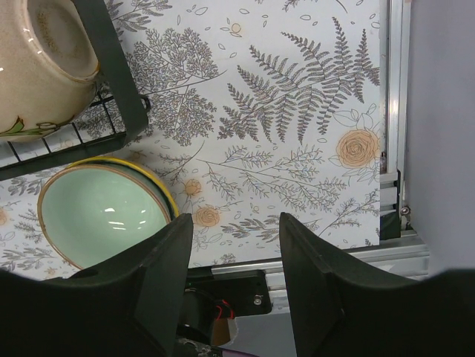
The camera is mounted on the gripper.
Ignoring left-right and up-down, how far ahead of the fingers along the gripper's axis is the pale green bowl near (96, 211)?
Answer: The forward offset of the pale green bowl near (96, 211) from the gripper's fingertips along the tool axis is 3 inches.
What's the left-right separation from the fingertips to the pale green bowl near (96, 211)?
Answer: With respect to the gripper tips, the lateral displacement of the pale green bowl near (96, 211) is 5 inches left.
